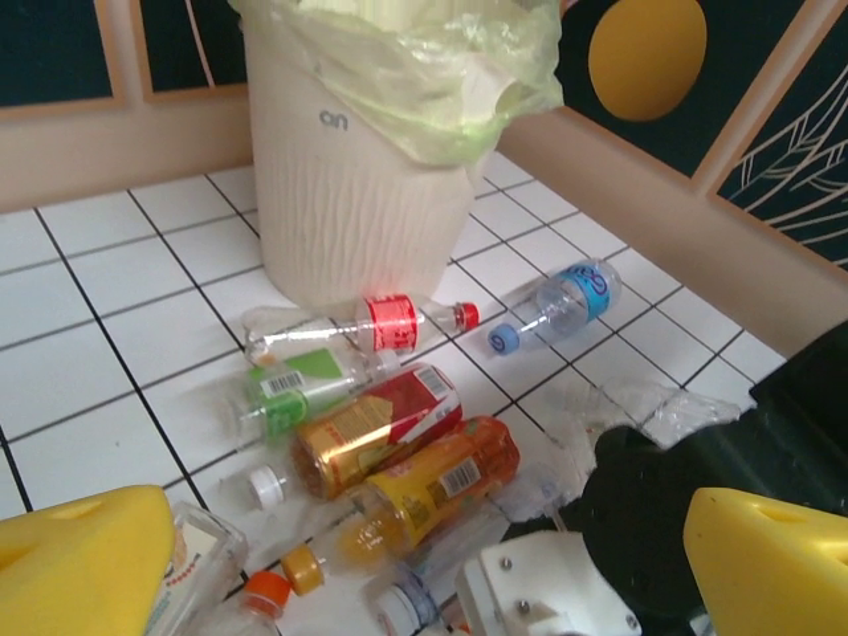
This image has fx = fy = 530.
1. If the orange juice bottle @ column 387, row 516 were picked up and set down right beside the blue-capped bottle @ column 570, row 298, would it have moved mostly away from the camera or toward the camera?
Away from the camera
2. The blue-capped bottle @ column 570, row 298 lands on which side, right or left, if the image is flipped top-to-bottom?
Right
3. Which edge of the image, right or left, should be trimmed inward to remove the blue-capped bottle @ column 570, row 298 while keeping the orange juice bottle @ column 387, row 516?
Right
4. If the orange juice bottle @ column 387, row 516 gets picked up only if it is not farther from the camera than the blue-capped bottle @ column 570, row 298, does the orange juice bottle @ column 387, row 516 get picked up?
Yes
